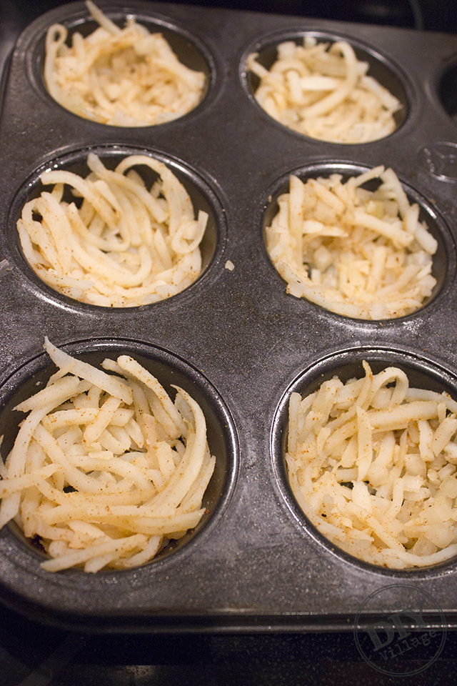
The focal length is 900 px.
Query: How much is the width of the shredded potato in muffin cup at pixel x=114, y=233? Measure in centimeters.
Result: 6.2 centimeters.
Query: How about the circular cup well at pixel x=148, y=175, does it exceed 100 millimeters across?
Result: No.
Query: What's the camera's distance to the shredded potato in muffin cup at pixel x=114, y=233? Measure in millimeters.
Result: 306 millimeters.
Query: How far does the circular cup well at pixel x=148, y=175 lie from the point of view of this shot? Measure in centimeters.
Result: 31.2 centimeters.
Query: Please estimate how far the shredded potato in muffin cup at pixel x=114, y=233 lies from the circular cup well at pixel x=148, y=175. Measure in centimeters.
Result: 2.4 centimeters.
